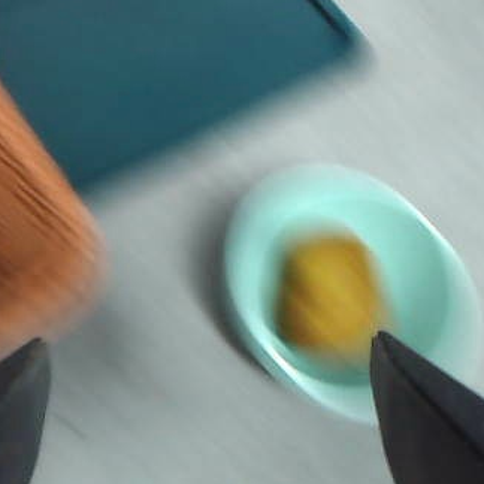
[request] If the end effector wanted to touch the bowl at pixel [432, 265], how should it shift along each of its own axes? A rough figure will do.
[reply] right 11 cm, down 9 cm, forward 21 cm
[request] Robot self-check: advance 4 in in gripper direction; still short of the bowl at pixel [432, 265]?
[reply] yes
